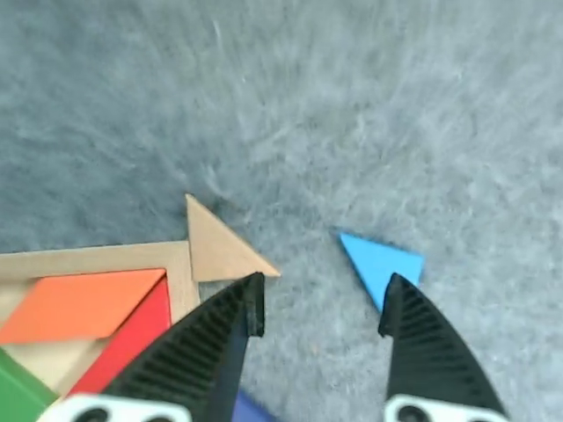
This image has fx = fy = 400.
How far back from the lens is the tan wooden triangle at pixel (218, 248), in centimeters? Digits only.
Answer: 15.3
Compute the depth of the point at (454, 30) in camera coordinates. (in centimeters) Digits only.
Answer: 15.8
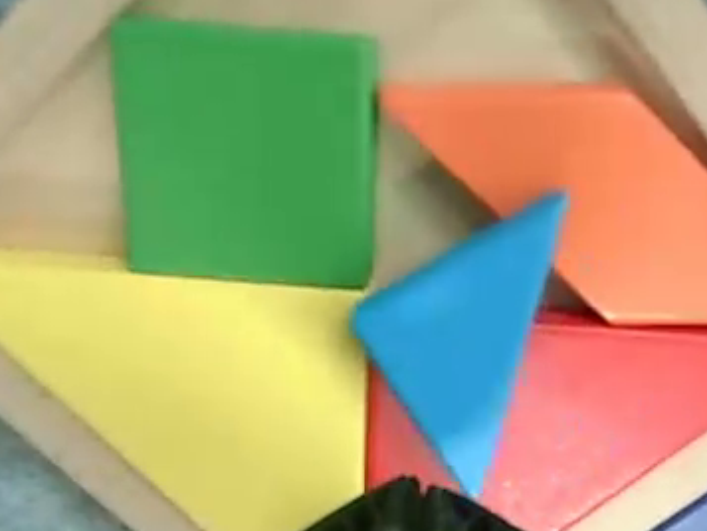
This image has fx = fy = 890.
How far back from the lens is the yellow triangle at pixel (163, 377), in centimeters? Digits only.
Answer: 14.2
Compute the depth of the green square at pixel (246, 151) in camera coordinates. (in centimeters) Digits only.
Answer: 12.9
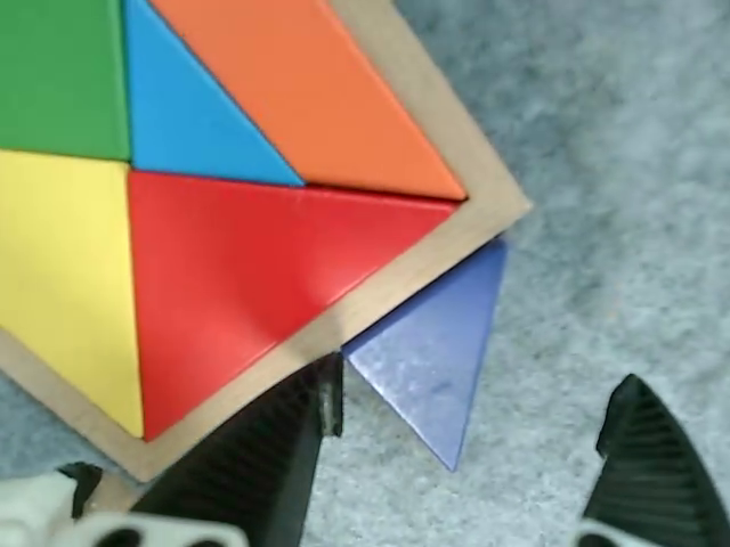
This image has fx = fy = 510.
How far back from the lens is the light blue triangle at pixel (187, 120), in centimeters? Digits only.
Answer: 10.0
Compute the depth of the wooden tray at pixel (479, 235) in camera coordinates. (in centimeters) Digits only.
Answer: 11.1
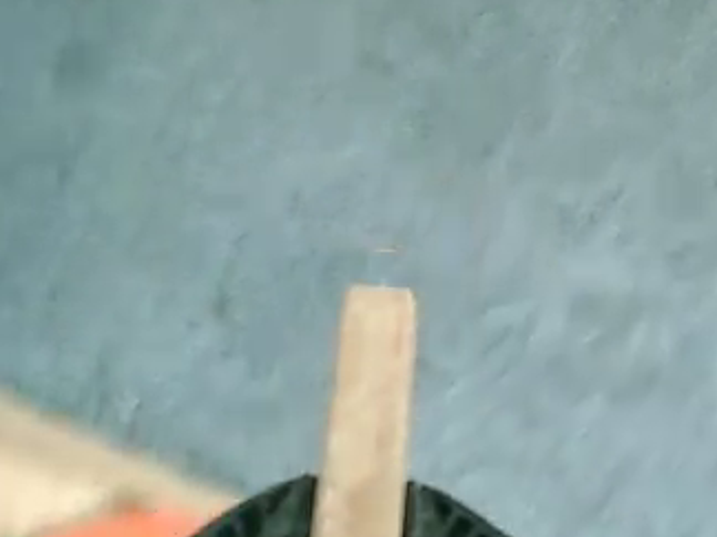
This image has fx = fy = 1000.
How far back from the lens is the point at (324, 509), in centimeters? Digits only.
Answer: 11.4
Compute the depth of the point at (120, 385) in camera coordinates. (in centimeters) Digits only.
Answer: 28.2
